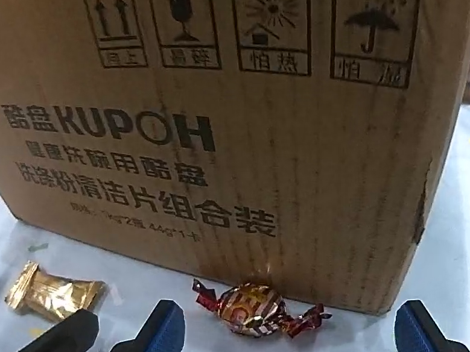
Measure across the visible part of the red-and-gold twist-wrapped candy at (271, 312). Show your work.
Real span ≈ 5.3 cm
Edges: (197, 300), (322, 321)
Span in pixels = √((322 - 197)² + (321 - 300)²) = 127 px
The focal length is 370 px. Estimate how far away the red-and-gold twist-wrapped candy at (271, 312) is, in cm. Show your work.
Depth = focal length · real span / span in pixels = 370 · 5.3 / 127 = 15.4 cm
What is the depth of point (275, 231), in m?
0.124
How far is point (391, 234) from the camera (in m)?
0.110
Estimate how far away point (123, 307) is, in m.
0.161
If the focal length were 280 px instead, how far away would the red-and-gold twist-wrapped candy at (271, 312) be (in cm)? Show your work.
Depth = focal length · real span / span in pixels = 280 · 5.3 / 127 = 11.7 cm
